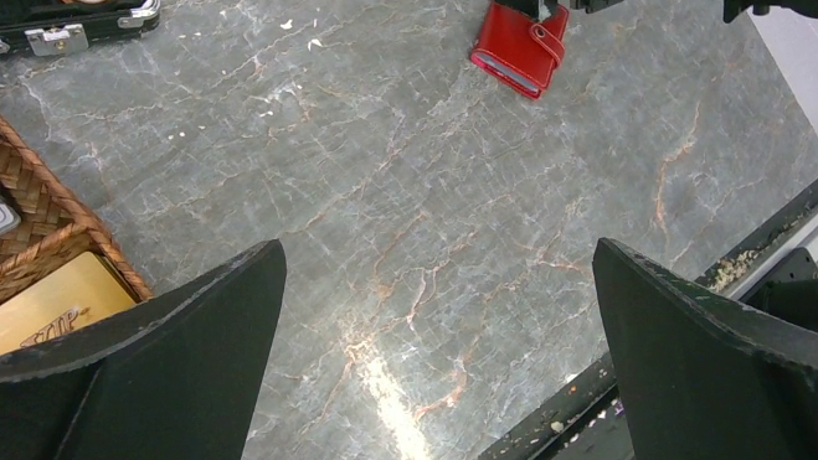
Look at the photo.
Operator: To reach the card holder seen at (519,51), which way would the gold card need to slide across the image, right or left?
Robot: right
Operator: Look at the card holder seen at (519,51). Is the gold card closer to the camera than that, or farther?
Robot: closer
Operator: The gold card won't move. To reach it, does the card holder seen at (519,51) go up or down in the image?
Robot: down
